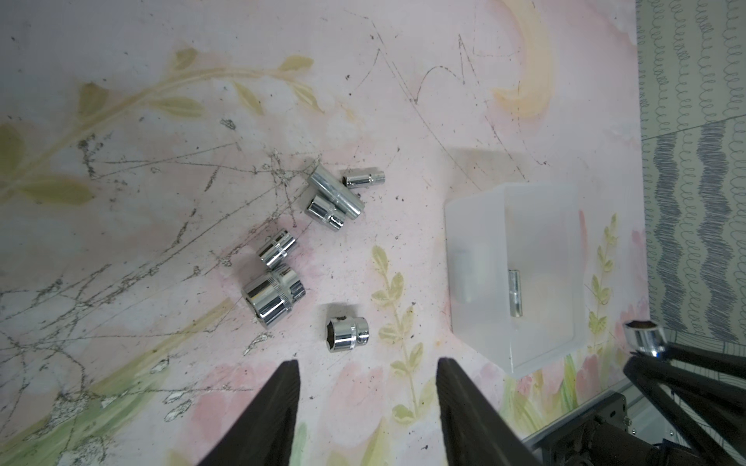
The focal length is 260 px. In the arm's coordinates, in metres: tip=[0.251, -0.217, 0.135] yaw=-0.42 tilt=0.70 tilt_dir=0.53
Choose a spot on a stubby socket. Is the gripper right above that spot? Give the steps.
Stubby socket: pixel (281, 243)
Where the gripper would land: (299, 309)
Offset right in the image ≈ -0.017 m
Offset up in the image ≈ 0.047 m
Image right, in the arm's axes = (cos(yaw), sin(yaw)) = (cos(-0.42), sin(-0.42)) = (0.913, -0.408)
Image up, in the arm's axes = (-sin(yaw), cos(yaw)) = (0.408, 0.913)
Move = offset right × image right + offset up × image up = -0.017 × (0.913, -0.408) + 0.047 × (0.408, 0.913) = (0.004, 0.050) m
Goal = tip + move = (0.251, -0.217) + (0.004, 0.050) = (0.255, -0.167) m
Distance to move = √(0.004² + 0.050²) = 0.050 m
Lined up (within 0.02 m)? 0.050 ≥ 0.02, so no
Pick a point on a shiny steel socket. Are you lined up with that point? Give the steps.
Shiny steel socket: pixel (348, 332)
Where the gripper would land: (299, 309)
Offset right in the image ≈ 0.032 m
Offset up in the image ≈ -0.015 m
Image right, in the arm's axes = (cos(yaw), sin(yaw)) = (cos(-0.42), sin(-0.42)) = (0.913, -0.408)
Image up, in the arm's axes = (-sin(yaw), cos(yaw)) = (0.408, 0.913)
Move = offset right × image right + offset up × image up = 0.032 × (0.913, -0.408) + (-0.015) × (0.408, 0.913) = (0.023, -0.027) m
Goal = tip + move = (0.251, -0.217) + (0.023, -0.027) = (0.274, -0.244) m
Distance to move = √(0.023² + (-0.027)²) = 0.035 m
Lined up (within 0.02 m)? 0.035 ≥ 0.02, so no
